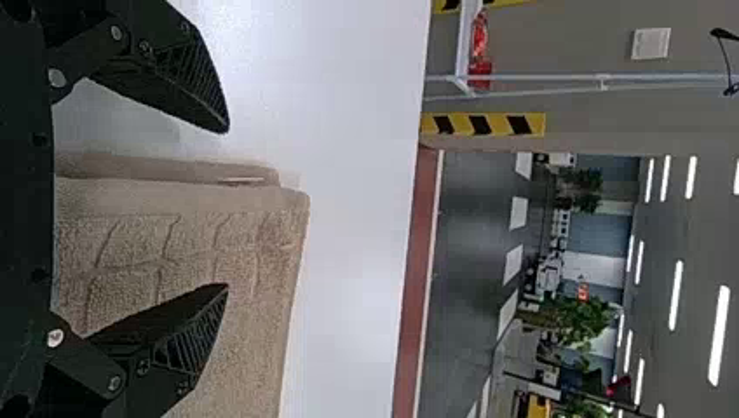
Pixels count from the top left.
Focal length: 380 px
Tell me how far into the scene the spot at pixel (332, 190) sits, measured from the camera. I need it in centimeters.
29.9 cm

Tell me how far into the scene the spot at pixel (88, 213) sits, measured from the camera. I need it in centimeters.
15.7 cm

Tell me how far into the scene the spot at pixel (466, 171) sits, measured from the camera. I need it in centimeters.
371.2 cm

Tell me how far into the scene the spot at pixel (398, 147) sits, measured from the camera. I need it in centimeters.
38.7 cm

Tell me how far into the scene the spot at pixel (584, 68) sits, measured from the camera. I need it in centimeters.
165.7 cm

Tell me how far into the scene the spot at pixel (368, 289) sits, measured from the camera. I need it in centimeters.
36.8 cm

